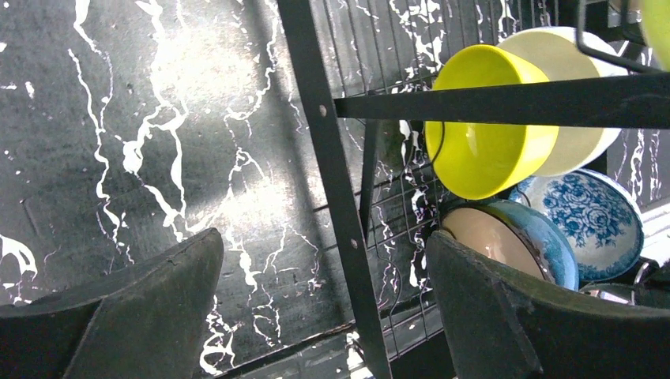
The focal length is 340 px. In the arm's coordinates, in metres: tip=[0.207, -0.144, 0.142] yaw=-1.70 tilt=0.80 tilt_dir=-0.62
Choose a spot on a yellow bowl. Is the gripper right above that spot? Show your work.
Yellow bowl: pixel (491, 154)
Going straight down, the gripper lands at: (252, 187)
Offset right in the image ≈ 0.182 m
Offset up in the image ≈ 0.025 m
Image right, in the arm's axes = (cos(yaw), sin(yaw)) = (cos(-1.70), sin(-1.70)) = (-0.129, -0.992)
Image up, in the arm's axes = (-sin(yaw), cos(yaw)) = (0.992, -0.129)
Move = offset right × image right + offset up × image up = 0.182 × (-0.129, -0.992) + 0.025 × (0.992, -0.129) = (0.001, -0.184) m
Goal = tip + move = (0.207, -0.144) + (0.001, -0.184) = (0.208, -0.328) m
Length of the move = √(0.001² + (-0.184)²) = 0.184 m
Lined up (within 0.02 m)? 0.184 ≥ 0.02, so no
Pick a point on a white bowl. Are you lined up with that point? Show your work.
White bowl: pixel (543, 45)
Going straight down, the gripper lands at: (252, 187)
Offset right in the image ≈ 0.195 m
Offset up in the image ≈ 0.105 m
Image right, in the arm's axes = (cos(yaw), sin(yaw)) = (cos(-1.70), sin(-1.70)) = (-0.129, -0.992)
Image up, in the arm's axes = (-sin(yaw), cos(yaw)) = (0.992, -0.129)
Move = offset right × image right + offset up × image up = 0.195 × (-0.129, -0.992) + 0.105 × (0.992, -0.129) = (0.079, -0.207) m
Goal = tip + move = (0.207, -0.144) + (0.079, -0.207) = (0.286, -0.351) m
Length of the move = √(0.079² + (-0.207)²) = 0.222 m
Lined up (within 0.02 m)? 0.222 ≥ 0.02, so no
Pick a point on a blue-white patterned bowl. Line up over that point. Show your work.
Blue-white patterned bowl: pixel (524, 220)
Going straight down, the gripper lands at: (252, 187)
Offset right in the image ≈ 0.177 m
Offset up in the image ≈ -0.022 m
Image right, in the arm's axes = (cos(yaw), sin(yaw)) = (cos(-1.70), sin(-1.70)) = (-0.129, -0.992)
Image up, in the arm's axes = (-sin(yaw), cos(yaw)) = (0.992, -0.129)
Move = offset right × image right + offset up × image up = 0.177 × (-0.129, -0.992) + (-0.022) × (0.992, -0.129) = (-0.045, -0.173) m
Goal = tip + move = (0.207, -0.144) + (-0.045, -0.173) = (0.162, -0.317) m
Length of the move = √((-0.045)² + (-0.173)²) = 0.179 m
Lined up before the move (within 0.02 m)? 0.179 ≥ 0.02, so no
